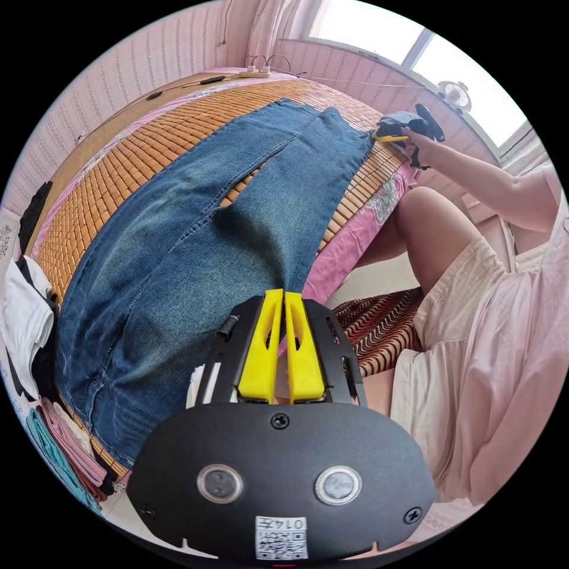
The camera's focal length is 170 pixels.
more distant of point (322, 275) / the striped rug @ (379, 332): the striped rug @ (379, 332)
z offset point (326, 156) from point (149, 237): 8.7 cm
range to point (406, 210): 38.9 cm
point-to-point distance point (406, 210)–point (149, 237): 64.6 cm
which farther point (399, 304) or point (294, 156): point (399, 304)
